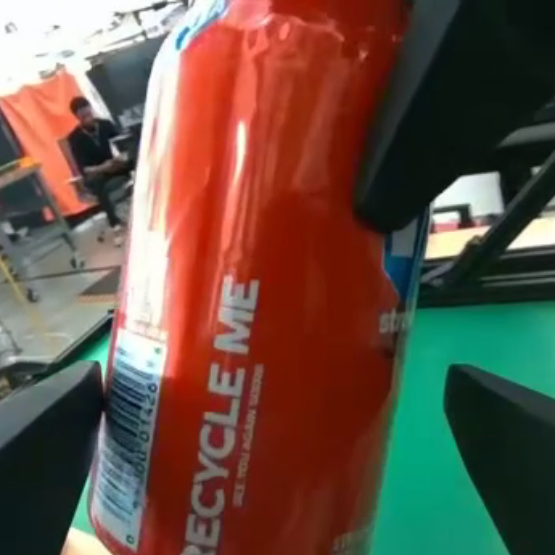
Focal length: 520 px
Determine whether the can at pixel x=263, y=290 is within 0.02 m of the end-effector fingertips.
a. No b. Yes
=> a
